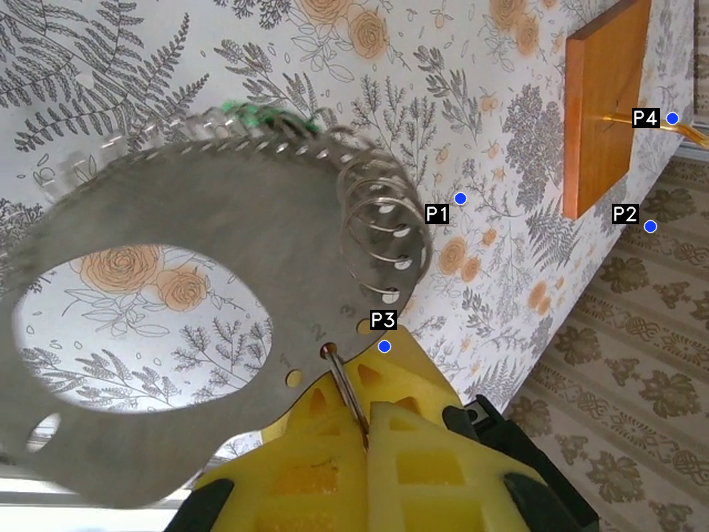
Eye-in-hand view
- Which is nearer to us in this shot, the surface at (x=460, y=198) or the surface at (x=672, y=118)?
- the surface at (x=460, y=198)
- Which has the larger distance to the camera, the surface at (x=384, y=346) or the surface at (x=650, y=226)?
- the surface at (x=650, y=226)
